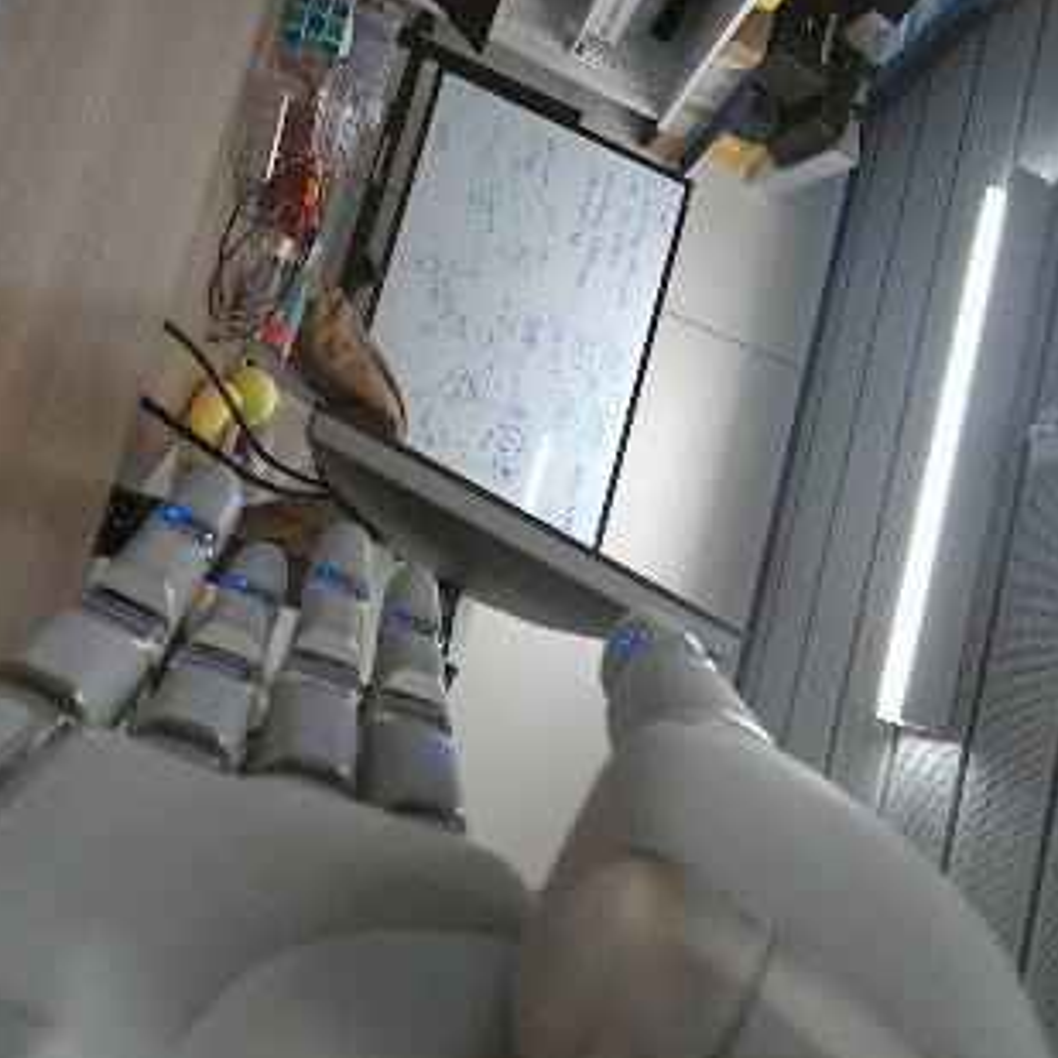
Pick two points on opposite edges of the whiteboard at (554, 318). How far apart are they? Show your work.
Physical span ~ 73.8 cm
Opposite edges: (388, 272), (649, 345)
Apparent span = sqrt((649 - 388)**2 + (345 - 272)**2) = 271 px
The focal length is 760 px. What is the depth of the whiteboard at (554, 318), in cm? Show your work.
Distance = focal length * physical span / apparent span = 760 * 73.8 / 271 = 207.0 cm
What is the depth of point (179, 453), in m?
0.77
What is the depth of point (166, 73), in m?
0.34
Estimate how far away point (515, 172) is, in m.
2.04
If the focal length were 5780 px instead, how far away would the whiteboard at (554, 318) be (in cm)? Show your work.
Distance = focal length * physical span / apparent span = 5780 * 73.8 / 271 = 1574.0 cm
